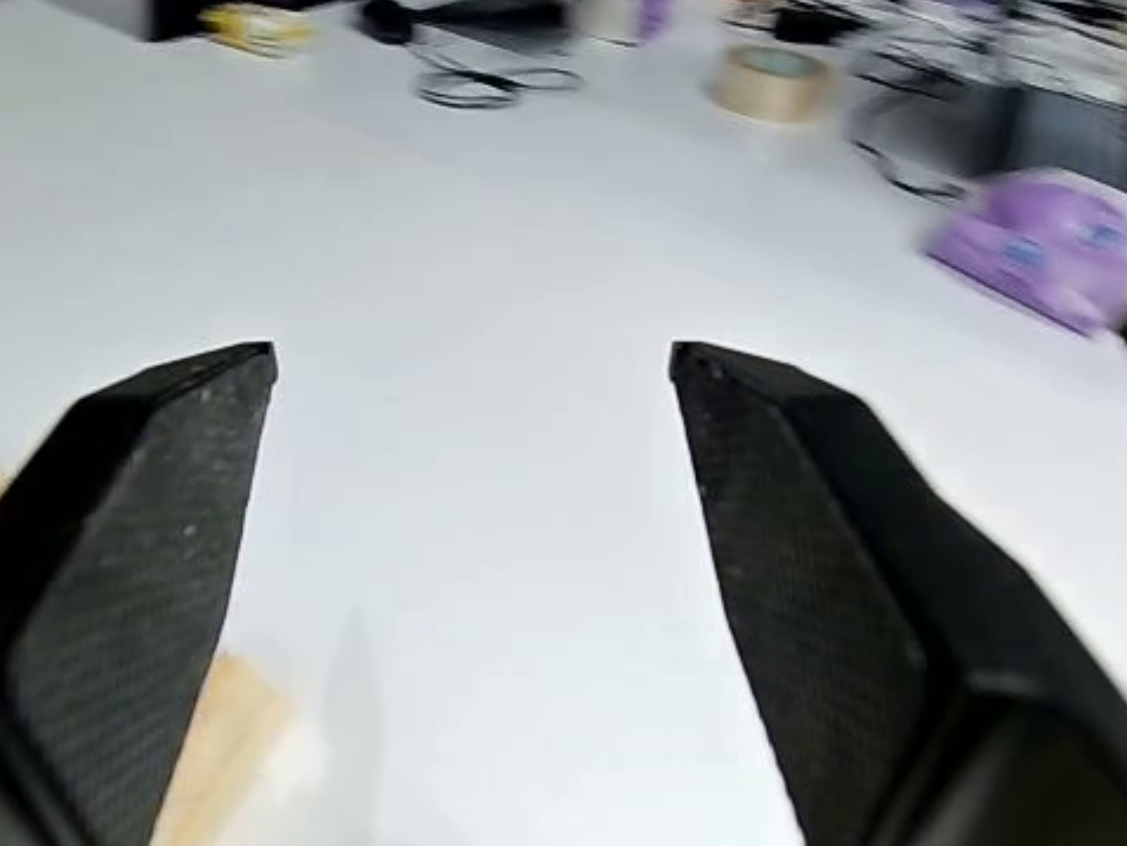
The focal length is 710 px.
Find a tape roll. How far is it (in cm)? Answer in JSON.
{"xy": [776, 86], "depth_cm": 71.6}
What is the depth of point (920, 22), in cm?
103.2
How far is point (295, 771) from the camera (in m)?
0.244
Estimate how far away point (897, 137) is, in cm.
71.4
